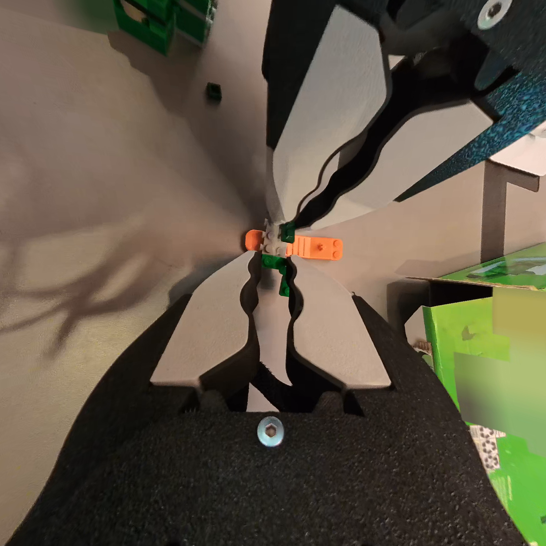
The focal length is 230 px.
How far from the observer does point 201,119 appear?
140 mm

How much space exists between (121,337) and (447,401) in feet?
0.472

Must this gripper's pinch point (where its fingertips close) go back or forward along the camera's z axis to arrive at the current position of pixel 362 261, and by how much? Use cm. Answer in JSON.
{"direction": "forward", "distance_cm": 4.8}

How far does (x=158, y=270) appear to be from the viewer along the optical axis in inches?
5.20

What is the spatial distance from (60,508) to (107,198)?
0.411 feet

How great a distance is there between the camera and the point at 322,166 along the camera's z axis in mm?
92

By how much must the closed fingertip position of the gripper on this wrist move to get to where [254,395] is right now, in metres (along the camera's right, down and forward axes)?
(-0.013, 0.093, 0.012)

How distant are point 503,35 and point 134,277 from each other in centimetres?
16.2

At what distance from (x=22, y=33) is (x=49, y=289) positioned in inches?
4.79

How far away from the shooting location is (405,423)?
0.054m

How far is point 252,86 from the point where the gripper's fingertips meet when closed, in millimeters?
116

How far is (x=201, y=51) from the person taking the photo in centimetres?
14.0

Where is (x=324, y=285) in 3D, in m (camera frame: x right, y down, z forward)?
(0.023, 0.006, 0.100)

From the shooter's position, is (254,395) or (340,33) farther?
(254,395)

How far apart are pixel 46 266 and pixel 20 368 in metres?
0.049

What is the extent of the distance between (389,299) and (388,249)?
0.044m

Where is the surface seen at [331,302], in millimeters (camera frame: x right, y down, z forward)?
(23, 12, 91)

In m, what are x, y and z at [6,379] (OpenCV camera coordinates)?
(-0.125, 0.050, 0.107)

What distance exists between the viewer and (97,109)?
0.120 m

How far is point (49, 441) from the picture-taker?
113mm

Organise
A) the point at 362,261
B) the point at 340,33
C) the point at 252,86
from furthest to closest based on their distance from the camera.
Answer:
the point at 362,261 > the point at 252,86 > the point at 340,33

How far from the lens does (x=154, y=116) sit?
5.13 inches

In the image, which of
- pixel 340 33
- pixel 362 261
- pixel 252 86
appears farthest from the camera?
pixel 362 261

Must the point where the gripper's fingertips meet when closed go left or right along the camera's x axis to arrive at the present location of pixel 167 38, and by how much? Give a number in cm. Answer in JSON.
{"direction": "left", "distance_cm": 5.8}

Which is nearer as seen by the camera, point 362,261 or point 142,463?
point 142,463

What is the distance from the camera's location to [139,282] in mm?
128

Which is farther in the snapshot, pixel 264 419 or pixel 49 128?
pixel 49 128
